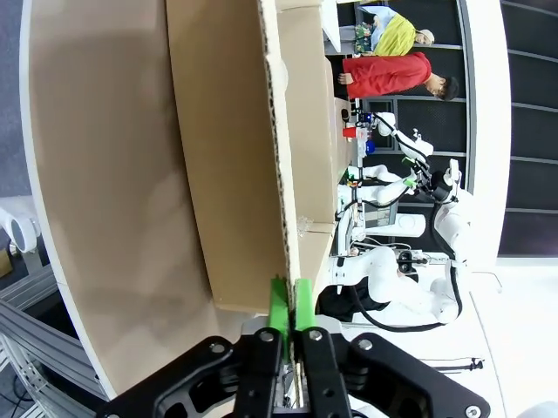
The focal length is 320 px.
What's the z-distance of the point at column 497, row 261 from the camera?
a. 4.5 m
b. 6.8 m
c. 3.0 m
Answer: a
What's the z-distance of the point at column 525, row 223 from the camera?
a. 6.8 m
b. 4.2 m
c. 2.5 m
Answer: b
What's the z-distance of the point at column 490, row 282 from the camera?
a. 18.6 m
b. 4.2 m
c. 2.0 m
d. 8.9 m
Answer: b
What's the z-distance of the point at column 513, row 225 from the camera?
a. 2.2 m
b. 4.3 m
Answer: b
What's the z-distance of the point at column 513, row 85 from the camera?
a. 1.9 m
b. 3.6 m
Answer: b
